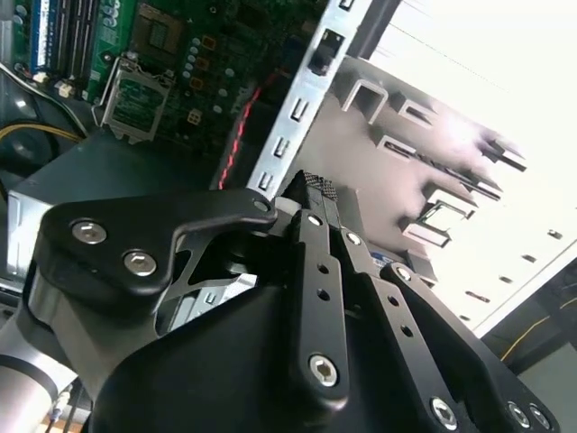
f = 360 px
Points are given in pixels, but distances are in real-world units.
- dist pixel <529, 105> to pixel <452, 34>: 4.2 inches
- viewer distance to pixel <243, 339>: 2.8 inches
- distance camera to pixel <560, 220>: 15.9 inches
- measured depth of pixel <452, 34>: 12.1 inches
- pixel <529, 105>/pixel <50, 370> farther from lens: pixel <50, 370>
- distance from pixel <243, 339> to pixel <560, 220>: 18.2 inches
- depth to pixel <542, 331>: 64.9 inches
